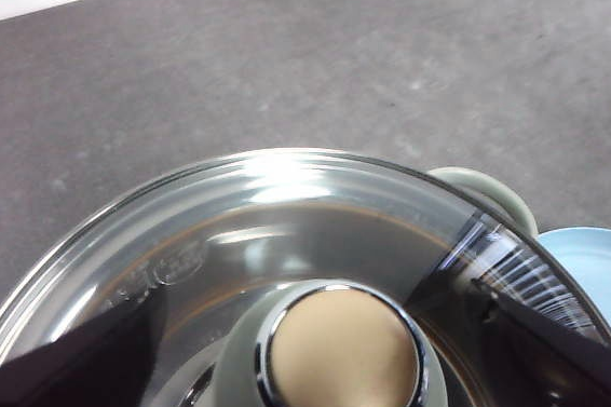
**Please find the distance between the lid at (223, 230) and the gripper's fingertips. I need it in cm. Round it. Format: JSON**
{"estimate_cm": 10}

